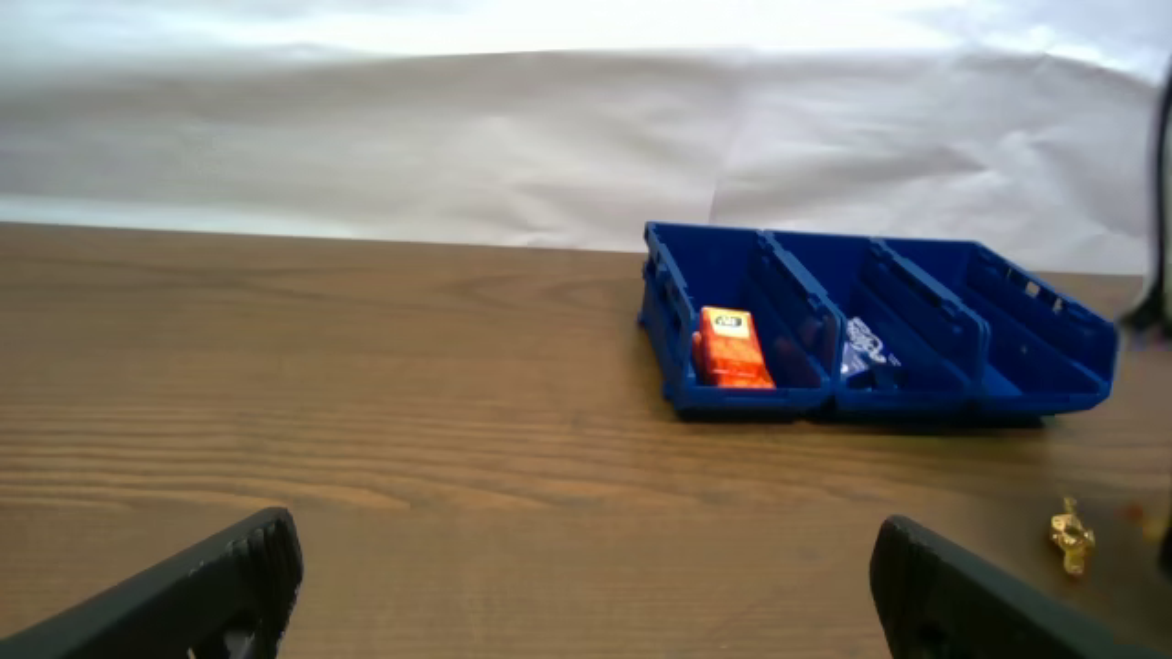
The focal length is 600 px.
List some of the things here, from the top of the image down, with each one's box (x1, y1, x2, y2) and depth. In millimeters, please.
blue plastic bin: [639, 223, 841, 414], 501 mm
blue plastic bin: [769, 232, 987, 414], 414 mm
blue plastic bin: [886, 240, 1119, 416], 431 mm
orange box: [692, 308, 775, 388], 398 mm
blue and white packet: [841, 317, 903, 390], 431 mm

